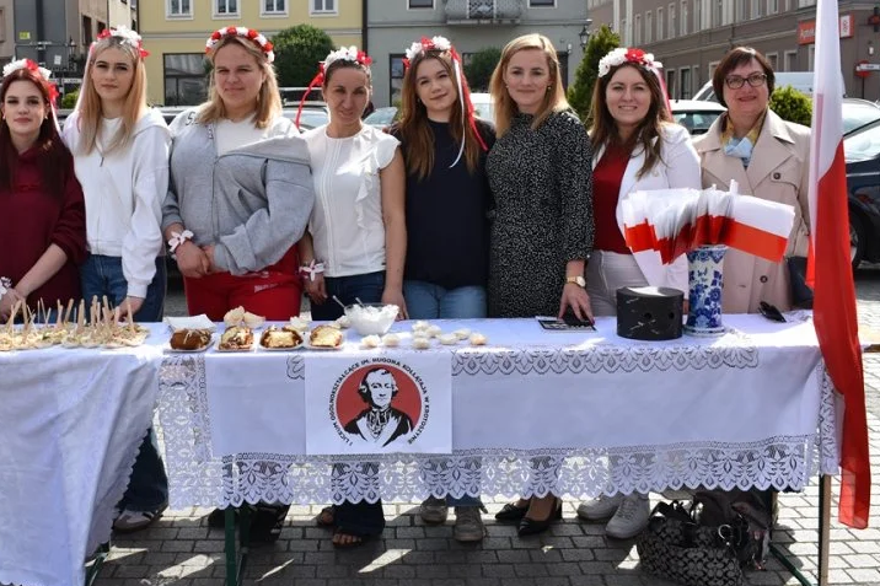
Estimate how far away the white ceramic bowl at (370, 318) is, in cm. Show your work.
Edges: (342, 319), (397, 319)
Real size ~ 20.8 cm
Size in the image = 397 - 342 = 55 px
Focal length ~ 990 px
Distance = focal length * real size / size in the image = 990 * 20.8 / 55 = 374.4 cm
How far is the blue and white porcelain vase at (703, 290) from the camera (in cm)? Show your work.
Edges: (707, 246), (704, 335)
Real size ~ 33.9 cm
Size in the image = sqrt((707 - 704)**2 + (335 - 246)**2) = 89 px
Distance = focal length * real size / size in the image = 990 * 33.9 / 89 = 377.1 cm
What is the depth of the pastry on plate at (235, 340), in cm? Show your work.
Edges: (219, 340), (254, 339)
Real size ~ 13.0 cm
Size in the image = sqrt((254 - 219)**2 + (340 - 339)**2) = 35 px
Distance = focal length * real size / size in the image = 990 * 13.0 / 35 = 367.7 cm
